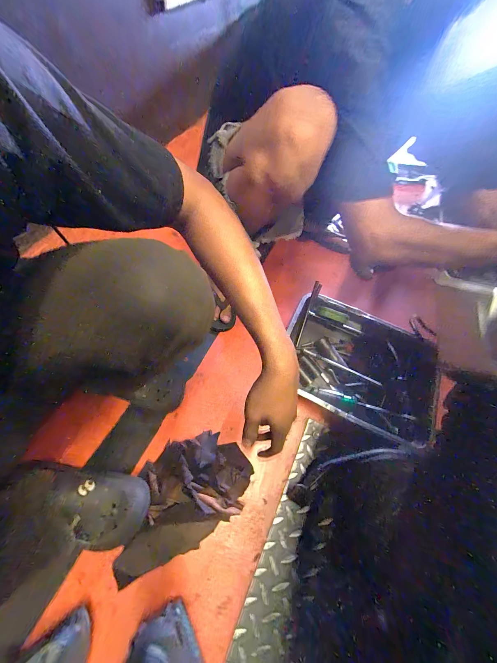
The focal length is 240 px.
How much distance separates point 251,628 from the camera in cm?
41.3

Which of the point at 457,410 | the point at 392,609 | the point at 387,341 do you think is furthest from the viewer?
the point at 387,341

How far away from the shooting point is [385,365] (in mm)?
631

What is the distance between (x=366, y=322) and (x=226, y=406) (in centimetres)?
44.5

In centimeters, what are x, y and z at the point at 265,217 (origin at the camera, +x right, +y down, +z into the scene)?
(3.3, -22.6, 48.4)

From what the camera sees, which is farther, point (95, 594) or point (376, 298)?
point (376, 298)

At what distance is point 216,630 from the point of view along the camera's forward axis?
0.411 metres

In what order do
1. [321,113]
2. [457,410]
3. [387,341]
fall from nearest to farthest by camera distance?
[321,113] → [457,410] → [387,341]

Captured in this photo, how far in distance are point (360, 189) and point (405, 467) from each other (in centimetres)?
62.3

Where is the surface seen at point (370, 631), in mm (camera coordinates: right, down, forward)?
(195, 481, 389)

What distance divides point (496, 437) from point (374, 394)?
8.72 inches

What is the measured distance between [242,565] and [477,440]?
20.72 inches

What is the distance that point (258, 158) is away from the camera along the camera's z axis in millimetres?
379

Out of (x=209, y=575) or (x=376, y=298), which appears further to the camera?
(x=376, y=298)

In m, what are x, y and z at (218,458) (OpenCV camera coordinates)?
(-0.064, 0.271, 0.518)

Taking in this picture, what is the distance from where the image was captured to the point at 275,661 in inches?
15.50

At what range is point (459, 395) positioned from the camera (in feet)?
1.805

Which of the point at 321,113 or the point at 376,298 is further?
the point at 376,298

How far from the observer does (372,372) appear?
633 millimetres

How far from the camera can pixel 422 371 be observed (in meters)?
0.597

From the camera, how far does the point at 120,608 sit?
0.408 meters

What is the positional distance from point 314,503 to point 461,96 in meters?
0.679

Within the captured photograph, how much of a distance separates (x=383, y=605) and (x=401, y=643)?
1.59 inches
